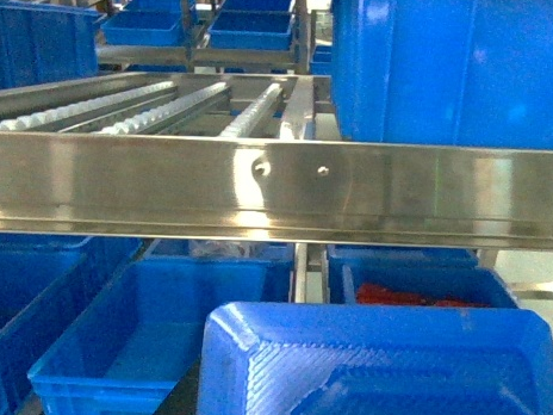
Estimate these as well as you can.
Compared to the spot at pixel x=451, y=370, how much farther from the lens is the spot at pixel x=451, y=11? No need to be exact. It's 334 millimeters deeper.
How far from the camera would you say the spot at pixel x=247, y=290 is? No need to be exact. Estimated at 1087 millimeters.
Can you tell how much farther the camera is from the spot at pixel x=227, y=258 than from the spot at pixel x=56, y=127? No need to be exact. Roughly 314 millimeters farther from the camera.
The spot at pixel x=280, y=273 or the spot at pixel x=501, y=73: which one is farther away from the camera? The farther one is the spot at pixel x=280, y=273.
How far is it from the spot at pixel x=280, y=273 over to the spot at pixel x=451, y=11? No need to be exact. Roughly 758 millimeters.
